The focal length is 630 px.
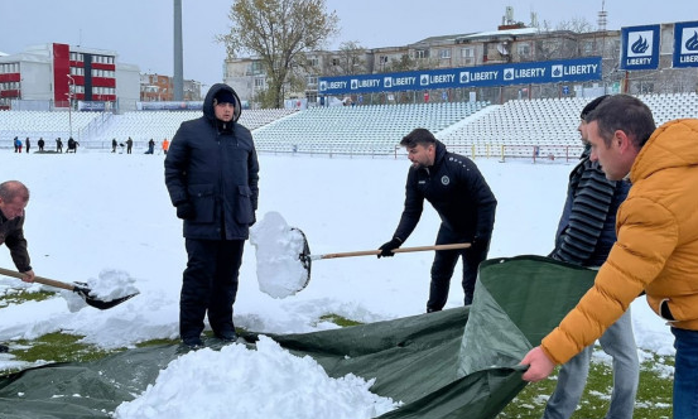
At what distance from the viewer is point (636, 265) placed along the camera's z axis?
1.77 metres

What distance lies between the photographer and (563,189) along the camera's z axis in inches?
522

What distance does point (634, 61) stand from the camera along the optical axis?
24340mm

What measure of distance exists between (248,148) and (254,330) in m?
1.37

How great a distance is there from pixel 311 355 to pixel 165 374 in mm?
1057

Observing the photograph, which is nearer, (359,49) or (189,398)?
(189,398)

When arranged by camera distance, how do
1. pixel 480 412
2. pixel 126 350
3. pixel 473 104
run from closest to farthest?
pixel 480 412 < pixel 126 350 < pixel 473 104

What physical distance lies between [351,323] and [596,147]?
3.23 meters

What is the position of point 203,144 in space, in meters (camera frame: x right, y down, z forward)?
(-0.96, -0.43, 4.14)

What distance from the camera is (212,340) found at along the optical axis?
4273 millimetres

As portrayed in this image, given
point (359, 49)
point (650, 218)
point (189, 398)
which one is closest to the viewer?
point (650, 218)

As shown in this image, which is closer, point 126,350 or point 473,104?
point 126,350

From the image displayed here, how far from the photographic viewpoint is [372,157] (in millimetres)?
22089

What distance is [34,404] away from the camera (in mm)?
3056

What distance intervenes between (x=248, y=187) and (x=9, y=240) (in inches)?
64.9

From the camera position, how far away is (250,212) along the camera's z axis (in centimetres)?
429

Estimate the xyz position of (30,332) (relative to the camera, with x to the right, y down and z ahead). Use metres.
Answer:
(-2.38, 0.92, 4.69)

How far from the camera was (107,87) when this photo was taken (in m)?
70.4

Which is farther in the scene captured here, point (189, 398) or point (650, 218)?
point (189, 398)

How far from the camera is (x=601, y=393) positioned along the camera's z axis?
3.55 meters

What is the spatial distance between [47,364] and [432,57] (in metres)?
54.9

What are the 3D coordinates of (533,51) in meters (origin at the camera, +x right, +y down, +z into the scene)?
(14.58, -12.55, 49.79)

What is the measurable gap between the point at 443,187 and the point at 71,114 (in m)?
37.9
